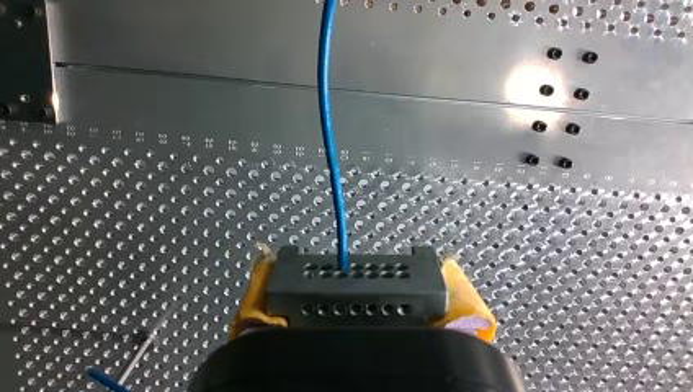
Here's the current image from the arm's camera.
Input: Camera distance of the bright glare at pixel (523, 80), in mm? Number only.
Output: 419
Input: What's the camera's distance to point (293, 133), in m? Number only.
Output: 0.432
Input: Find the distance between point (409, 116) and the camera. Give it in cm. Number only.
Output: 42.8
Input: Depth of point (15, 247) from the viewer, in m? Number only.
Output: 0.463
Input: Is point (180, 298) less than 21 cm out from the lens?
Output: No
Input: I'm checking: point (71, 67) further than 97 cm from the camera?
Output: No
